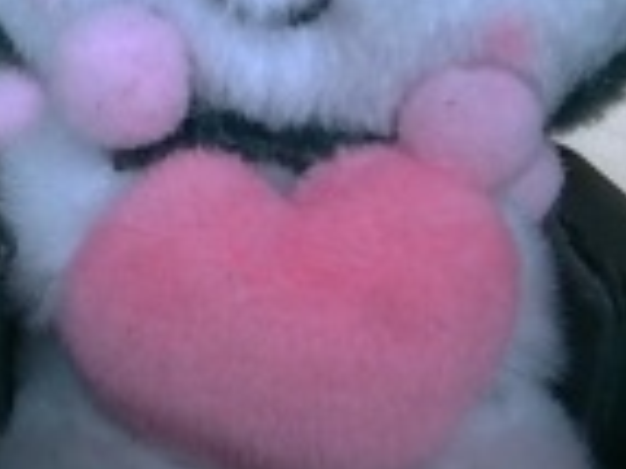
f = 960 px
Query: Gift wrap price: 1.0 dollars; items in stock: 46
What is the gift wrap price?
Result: The gift wrap price is 1.0 dollars.
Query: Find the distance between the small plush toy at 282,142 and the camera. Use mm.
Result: It's roughly 78 mm from the lens.
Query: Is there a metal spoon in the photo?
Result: No, there isn't.
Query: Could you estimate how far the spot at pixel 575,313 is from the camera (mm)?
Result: It's about 85 mm away.
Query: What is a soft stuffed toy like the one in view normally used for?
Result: It is normally used for cuddling, playing or decoration.
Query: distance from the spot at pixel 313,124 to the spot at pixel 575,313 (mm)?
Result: Close to 28 mm.
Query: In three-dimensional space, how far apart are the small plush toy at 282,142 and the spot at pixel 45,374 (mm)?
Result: About 28 mm, straight-line.
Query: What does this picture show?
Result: It shows a blurry close-up of a fluffy white plush toy with a big pink heart and pink pom-pom-like balls on its front.
